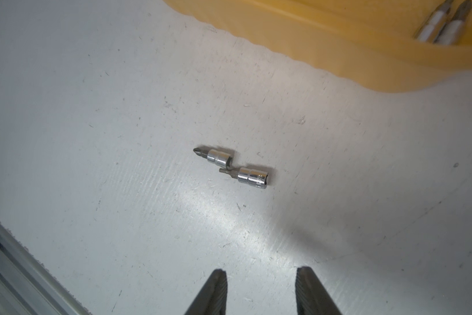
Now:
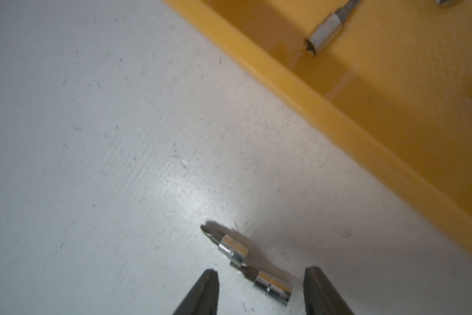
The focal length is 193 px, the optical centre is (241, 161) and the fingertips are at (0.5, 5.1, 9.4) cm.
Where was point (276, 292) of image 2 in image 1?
[256, 181]
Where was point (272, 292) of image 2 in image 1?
[253, 182]
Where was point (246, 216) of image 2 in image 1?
[226, 133]
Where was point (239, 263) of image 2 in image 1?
[225, 167]
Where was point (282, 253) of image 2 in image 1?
[257, 153]
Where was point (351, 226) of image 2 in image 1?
[304, 114]
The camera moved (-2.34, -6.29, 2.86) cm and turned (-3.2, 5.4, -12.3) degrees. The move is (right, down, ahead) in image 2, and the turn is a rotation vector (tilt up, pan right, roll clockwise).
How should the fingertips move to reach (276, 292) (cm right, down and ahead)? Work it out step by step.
In image 1: (256, 181)
Lens distortion: small
With the camera's turn undone = (256, 181) rotated by (3.2, -5.4, 12.3) degrees = (234, 171)
Disparity in y = 171 - 292 = -121 px
Pixels from centre = 171 - 161 = 10 px
Depth = (focal length × move down - pixels from centre × move ahead) / disparity = (193 × (-6.29) - 10 × 2.86) / (-121) = (-1213.97 - 28.6) / (-121) = -1242.57 / (-121) = 10.3 cm
Right of the camera ≈ 1.8 cm
Down from the camera ≈ 6.5 cm
From the fingertips = (right, down, depth) - fingertips = (1.8, 6.5, 10.3) - (0.5, 5.1, 9.4) = (1.3, 1.4, 0.9) cm
Between the fingers? maybe
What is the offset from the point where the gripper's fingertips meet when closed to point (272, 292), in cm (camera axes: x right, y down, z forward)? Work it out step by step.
In image 1: (253, 182)
Lens distortion: small
With the camera's turn undone = (253, 182) rotated by (3.2, -5.4, 12.3) degrees = (231, 171)
Disparity in y = 171 - 292 = -121 px
Pixels from centre = 171 - 161 = 10 px
Depth = (focal length × move down - pixels from centre × move ahead) / disparity = (193 × (-6.29) - 10 × 2.86) / (-121) = (-1213.97 - 28.6) / (-121) = -1242.57 / (-121) = 10.3 cm
Right of the camera ≈ 1.6 cm
Down from the camera ≈ 6.5 cm
From the fingertips = (right, down, depth) - fingertips = (1.6, 6.5, 10.3) - (0.5, 5.1, 9.4) = (1.1, 1.4, 0.9) cm
Between the fingers? maybe
